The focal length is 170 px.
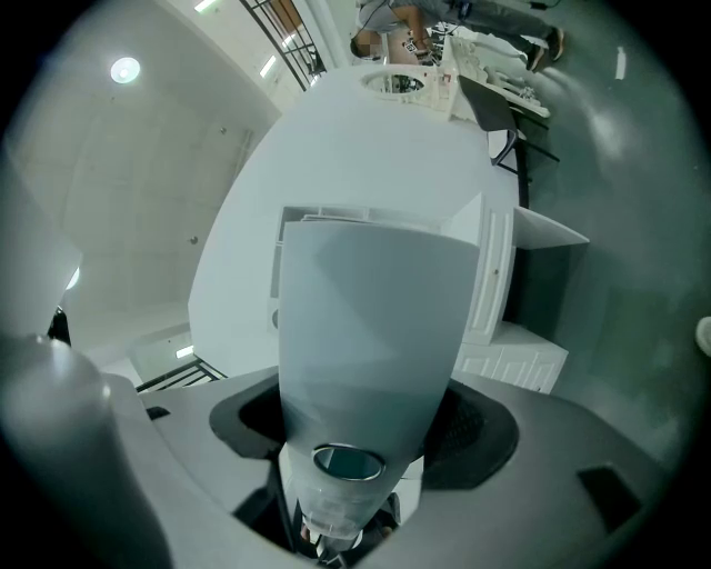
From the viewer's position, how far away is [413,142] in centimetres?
99.0

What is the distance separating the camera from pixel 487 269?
52.8cm

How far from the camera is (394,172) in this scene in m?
1.035

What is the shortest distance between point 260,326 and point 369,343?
161.6 centimetres

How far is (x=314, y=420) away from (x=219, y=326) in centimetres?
216.8

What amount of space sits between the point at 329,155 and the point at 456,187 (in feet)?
3.259

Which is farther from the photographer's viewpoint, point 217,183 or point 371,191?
point 217,183

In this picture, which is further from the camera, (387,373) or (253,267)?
(253,267)

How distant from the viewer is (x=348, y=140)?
1.109m

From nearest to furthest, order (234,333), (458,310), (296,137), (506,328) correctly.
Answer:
(458,310) < (506,328) < (296,137) < (234,333)

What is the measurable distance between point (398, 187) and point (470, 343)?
1.029m

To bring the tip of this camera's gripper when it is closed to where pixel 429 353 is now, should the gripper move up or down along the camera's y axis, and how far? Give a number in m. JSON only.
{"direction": "up", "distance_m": 0.024}

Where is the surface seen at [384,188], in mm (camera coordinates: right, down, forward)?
(199, -667, 1058)

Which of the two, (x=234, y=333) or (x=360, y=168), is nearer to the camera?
(x=360, y=168)

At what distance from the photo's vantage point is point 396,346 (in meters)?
0.063

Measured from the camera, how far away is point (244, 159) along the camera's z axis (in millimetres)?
1607

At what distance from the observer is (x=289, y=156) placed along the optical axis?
4.085ft

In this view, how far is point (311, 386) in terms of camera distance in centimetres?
6.7

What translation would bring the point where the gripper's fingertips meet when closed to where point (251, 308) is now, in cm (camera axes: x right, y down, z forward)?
(-95.6, 16.4, 129.1)

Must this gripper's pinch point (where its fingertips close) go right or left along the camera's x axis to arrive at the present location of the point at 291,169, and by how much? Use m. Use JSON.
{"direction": "left", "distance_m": 0.552}

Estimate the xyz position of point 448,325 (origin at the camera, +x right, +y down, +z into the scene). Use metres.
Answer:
(0.039, 0.017, 0.064)

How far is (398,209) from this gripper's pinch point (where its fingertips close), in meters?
1.131

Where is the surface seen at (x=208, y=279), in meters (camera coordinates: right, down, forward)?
(-1.727, -0.063, 1.591)

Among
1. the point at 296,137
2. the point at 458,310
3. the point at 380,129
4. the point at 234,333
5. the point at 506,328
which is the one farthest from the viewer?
the point at 234,333

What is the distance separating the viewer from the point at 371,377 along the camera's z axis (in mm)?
64

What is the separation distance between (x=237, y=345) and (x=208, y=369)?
0.991 meters

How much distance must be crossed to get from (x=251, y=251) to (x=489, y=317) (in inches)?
68.15
